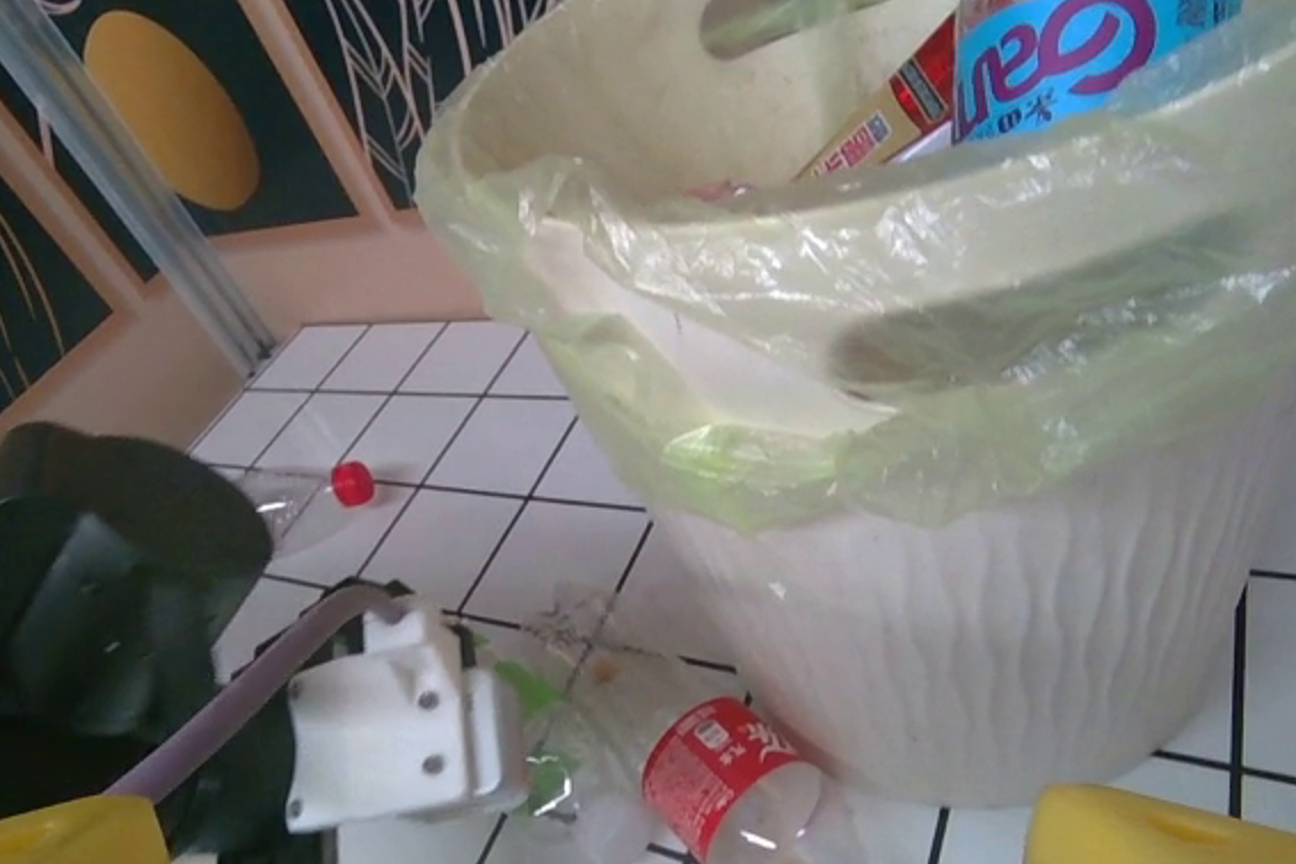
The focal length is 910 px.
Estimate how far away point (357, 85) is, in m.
0.680
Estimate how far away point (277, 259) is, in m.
0.879
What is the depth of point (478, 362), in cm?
76.4
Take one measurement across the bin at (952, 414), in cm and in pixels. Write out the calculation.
True size ~ 32.5 cm
Opposite edges: (861, 10), (861, 785)
Size in pixels = 785 - 10 = 775 px
